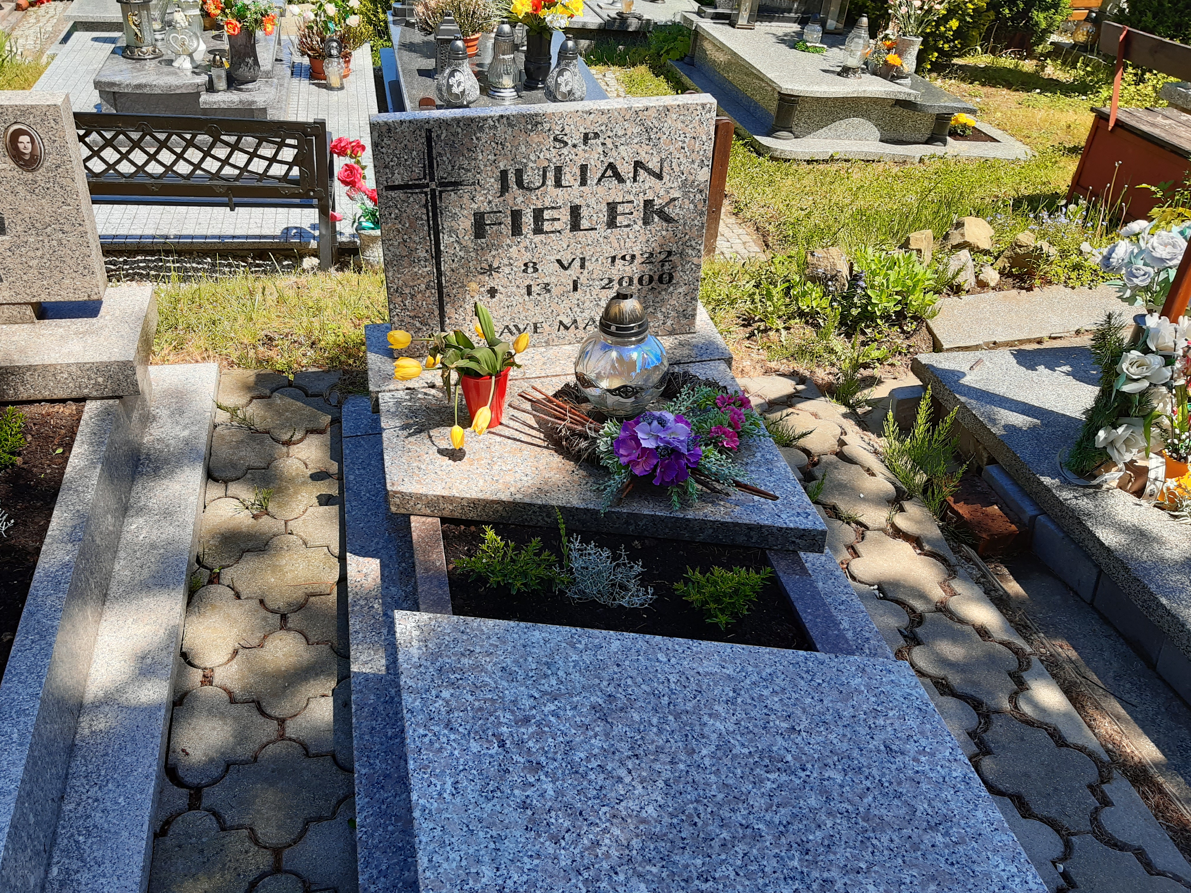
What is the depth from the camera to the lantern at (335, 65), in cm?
459.4
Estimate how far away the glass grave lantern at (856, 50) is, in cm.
539.4
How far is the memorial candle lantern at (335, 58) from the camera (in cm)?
459.4
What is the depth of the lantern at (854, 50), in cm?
539.4
